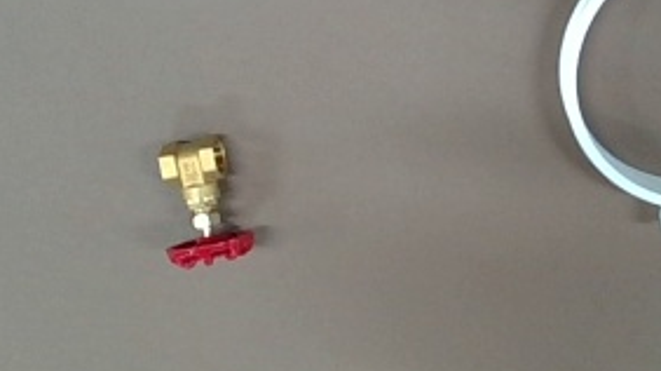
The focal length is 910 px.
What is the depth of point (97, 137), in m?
0.556
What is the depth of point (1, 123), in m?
0.552
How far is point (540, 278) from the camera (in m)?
0.586
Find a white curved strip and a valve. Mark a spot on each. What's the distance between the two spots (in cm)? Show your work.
White curved strip: at (655, 189), depth ~ 54.7 cm
Valve: at (195, 165), depth ~ 54.0 cm
Gap in the image plane ~ 27.5 cm
Depth gap = 54.7 - 54.0 = 0.7 cm
Distance = sqrt(gap in the image plane**2 + depth gap**2) = sqrt(27.5**2 + 0.7**2) = 27.5 cm
